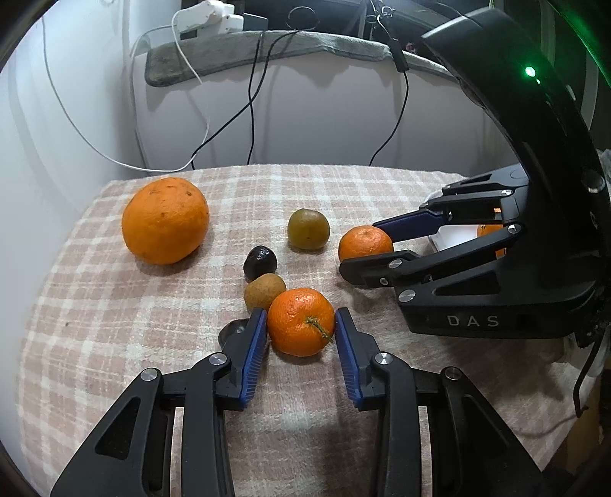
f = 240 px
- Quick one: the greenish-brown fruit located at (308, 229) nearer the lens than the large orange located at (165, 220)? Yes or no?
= no
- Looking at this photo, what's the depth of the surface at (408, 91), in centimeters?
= 34.1
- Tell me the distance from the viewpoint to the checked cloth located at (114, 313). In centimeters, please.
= 12.9
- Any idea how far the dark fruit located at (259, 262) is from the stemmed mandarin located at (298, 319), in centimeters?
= 5.7
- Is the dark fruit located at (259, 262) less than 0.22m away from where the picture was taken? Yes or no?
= yes
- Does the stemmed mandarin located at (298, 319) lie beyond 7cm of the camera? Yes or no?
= yes
